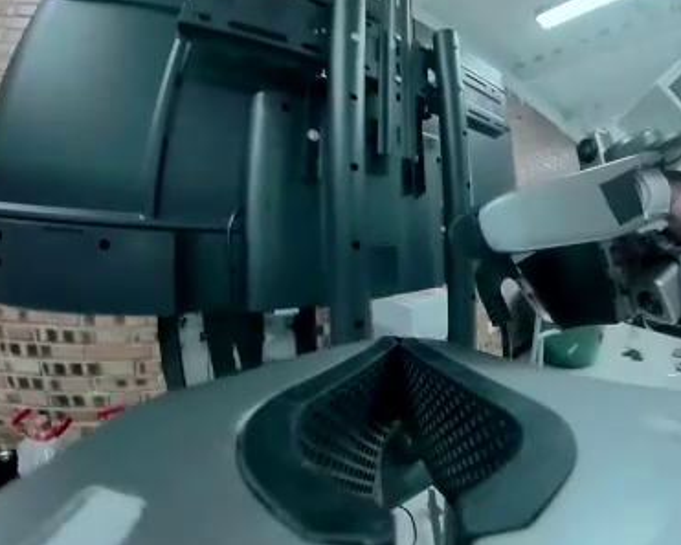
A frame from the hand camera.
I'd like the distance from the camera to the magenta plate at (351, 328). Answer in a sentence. This photo doesn't show any magenta plate.
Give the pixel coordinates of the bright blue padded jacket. I can't answer that: there isn't a bright blue padded jacket in the photo.
